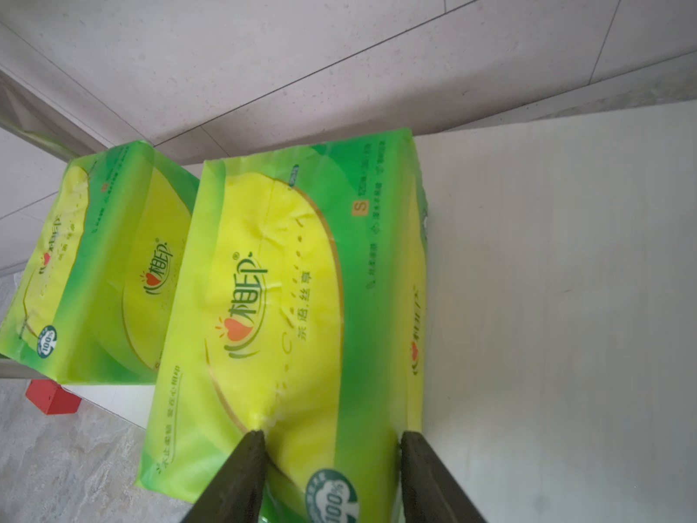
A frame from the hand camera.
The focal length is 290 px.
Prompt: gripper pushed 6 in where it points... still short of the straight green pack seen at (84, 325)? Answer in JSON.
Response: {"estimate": false}

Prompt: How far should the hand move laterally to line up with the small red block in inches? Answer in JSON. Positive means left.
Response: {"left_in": 12.7}

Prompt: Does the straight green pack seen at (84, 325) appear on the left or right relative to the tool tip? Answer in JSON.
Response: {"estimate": "left"}

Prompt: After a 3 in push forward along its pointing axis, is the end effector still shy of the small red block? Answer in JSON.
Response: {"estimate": true}

